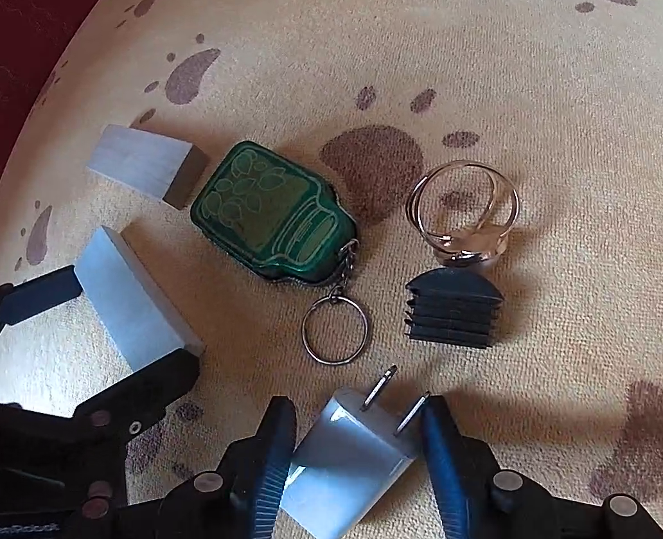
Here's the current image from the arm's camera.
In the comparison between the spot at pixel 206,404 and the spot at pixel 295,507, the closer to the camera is the spot at pixel 295,507.
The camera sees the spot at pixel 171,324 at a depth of 6 inches.
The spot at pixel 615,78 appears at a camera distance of 5 inches.
